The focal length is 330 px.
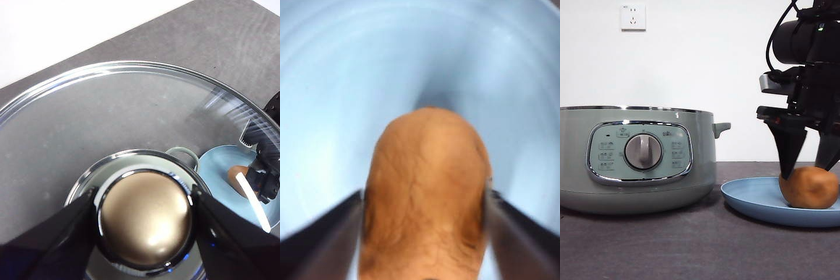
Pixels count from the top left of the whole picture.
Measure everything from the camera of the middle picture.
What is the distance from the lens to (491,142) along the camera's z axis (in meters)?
0.17

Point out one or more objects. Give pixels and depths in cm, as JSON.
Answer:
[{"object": "orange-brown potato", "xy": [423, 201], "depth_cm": 11.2}, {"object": "light-blue plate", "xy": [297, 70], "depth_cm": 15.9}]

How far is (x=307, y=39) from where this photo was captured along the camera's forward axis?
154 mm

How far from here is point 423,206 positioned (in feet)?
0.36

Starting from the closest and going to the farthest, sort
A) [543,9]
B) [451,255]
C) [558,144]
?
[451,255] < [543,9] < [558,144]

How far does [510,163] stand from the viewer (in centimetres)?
16.6

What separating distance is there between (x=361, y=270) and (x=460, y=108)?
0.288ft

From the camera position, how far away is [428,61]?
0.16m

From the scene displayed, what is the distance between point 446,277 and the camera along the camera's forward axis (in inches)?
4.15

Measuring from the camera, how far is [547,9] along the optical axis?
135 millimetres

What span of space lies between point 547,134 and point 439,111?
6.4 centimetres

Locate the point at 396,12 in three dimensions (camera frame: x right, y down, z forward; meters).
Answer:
(-0.011, -0.060, 0.153)

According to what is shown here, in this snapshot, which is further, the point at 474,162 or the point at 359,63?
the point at 359,63

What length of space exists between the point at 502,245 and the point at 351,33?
116 mm

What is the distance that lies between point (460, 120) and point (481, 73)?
0.04m

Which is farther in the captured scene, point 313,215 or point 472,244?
point 313,215

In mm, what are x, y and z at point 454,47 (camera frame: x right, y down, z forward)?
(17, -45, 158)

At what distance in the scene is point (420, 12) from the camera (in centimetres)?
15.2
